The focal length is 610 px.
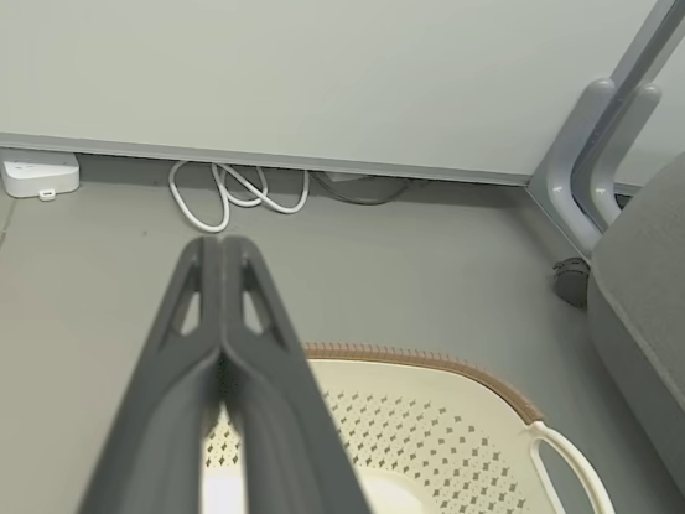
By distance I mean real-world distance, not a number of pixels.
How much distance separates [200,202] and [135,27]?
0.25 meters

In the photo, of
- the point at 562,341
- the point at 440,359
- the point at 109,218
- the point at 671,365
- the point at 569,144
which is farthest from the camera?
the point at 569,144

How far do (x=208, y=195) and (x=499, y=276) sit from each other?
0.41m

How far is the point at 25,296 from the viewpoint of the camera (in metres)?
0.60

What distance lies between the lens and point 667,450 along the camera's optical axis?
63.5cm

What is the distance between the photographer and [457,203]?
0.97m

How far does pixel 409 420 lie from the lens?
54.0 cm

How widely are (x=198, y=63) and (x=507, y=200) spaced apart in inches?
22.15

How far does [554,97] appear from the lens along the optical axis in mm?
831

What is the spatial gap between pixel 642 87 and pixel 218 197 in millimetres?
580

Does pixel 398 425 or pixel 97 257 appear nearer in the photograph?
pixel 398 425

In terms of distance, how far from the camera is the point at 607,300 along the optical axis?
70.1 centimetres

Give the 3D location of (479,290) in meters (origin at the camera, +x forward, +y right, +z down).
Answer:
(0.834, 0.174, 0.042)

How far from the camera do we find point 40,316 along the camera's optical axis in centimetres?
58.9

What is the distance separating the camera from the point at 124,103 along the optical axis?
669 mm

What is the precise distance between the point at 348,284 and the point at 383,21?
0.31m

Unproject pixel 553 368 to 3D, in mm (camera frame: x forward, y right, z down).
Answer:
(770, 242, 129)

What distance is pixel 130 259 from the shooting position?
0.68 meters

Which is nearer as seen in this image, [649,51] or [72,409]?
[72,409]

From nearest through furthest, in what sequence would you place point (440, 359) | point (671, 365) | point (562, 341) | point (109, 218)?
point (440, 359) < point (671, 365) < point (109, 218) < point (562, 341)

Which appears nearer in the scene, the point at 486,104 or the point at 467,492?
the point at 467,492

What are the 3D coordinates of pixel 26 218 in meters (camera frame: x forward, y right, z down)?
(0.675, -0.377, -0.044)

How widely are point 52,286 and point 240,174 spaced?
311 millimetres
